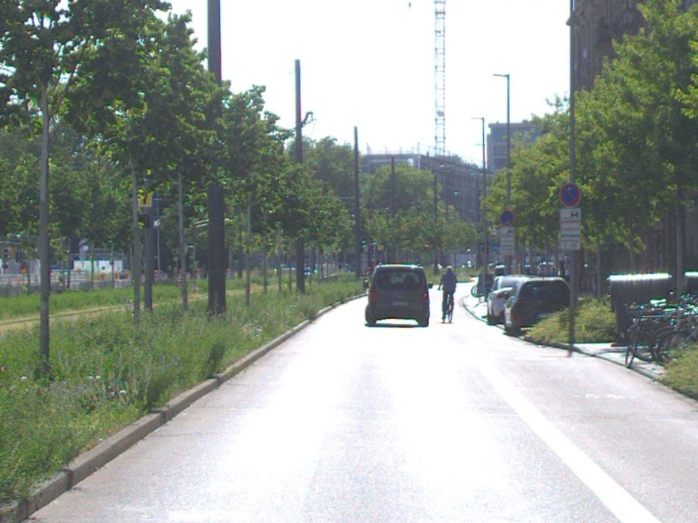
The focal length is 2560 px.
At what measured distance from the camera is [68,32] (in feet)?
84.6

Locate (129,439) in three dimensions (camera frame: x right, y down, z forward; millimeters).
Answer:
(-1836, 1480, 21380)

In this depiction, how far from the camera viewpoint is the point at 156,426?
2324 centimetres

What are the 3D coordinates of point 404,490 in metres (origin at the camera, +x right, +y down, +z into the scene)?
(0.40, 1.64, 18.40)

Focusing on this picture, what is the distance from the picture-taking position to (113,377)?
25939 mm

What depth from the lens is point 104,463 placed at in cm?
1898

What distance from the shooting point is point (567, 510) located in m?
17.0

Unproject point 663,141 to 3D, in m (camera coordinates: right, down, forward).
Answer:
(6.98, -2.66, 56.66)

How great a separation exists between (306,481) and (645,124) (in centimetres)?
3881

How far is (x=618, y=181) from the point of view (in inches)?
2578

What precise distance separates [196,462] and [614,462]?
12.5 ft

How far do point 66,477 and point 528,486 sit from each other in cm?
436

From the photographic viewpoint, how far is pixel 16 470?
15.3 m

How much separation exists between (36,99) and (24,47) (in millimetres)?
699

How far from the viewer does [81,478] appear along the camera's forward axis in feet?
57.4

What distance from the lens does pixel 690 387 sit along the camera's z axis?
35334 millimetres

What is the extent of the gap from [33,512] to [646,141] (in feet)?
140
